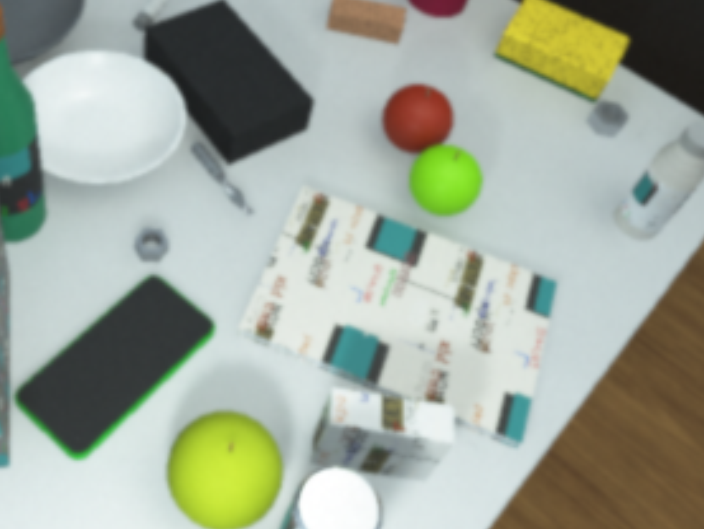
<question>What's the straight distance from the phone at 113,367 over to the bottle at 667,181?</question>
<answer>~489 mm</answer>
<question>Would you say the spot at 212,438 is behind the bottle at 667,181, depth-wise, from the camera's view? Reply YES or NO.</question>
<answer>NO</answer>
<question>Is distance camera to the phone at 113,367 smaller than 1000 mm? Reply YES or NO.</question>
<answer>YES</answer>
